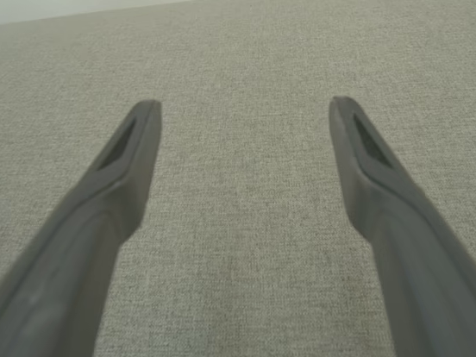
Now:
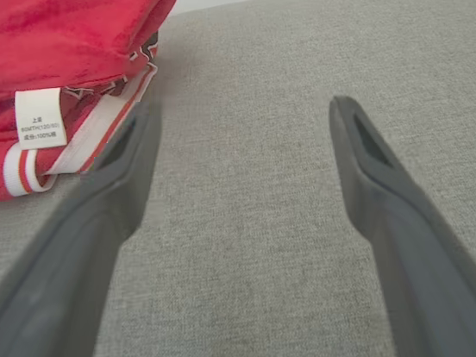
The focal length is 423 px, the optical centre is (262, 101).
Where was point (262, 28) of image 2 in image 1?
[328, 13]
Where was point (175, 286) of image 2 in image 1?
[251, 247]
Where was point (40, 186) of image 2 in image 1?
hidden
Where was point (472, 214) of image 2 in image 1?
out of view
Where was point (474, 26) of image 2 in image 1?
out of view
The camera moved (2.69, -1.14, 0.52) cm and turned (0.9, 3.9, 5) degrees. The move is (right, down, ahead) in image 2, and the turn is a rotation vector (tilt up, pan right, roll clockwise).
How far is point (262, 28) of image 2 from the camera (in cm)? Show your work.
Same point in image 1: (328, 13)
Lens distortion: small
Corrected for the turn = (328, 13) rotated by (-0.9, -3.9, -5) degrees = (291, 16)
Parallax in x = 291 - 262 = 29 px
Pixels from centre = 291 - 262 = 29 px
Depth = (focal length * move right - pixels from centre * move ahead) / parallax = (423 * 2.69 - 29 * 0.52) / 29 = (1137.87 - 15.08) / 29 = 1122.79 / 29 = 38.7 cm
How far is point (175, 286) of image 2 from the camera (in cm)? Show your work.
Same point in image 1: (251, 247)
Lens distortion: small
Corrected for the turn = (251, 247) rotated by (-0.9, -3.9, -5) degrees = (235, 257)
Parallax in x = 235 - 175 = 60 px
Pixels from centre = 235 - 262 = -27 px
Depth = (focal length * move right - pixels from centre * move ahead) / parallax = (423 * 2.69 - (-27) * 0.52) / 60 = (1137.87 - (-14.04)) / 60 = 1151.91 / 60 = 19.2 cm
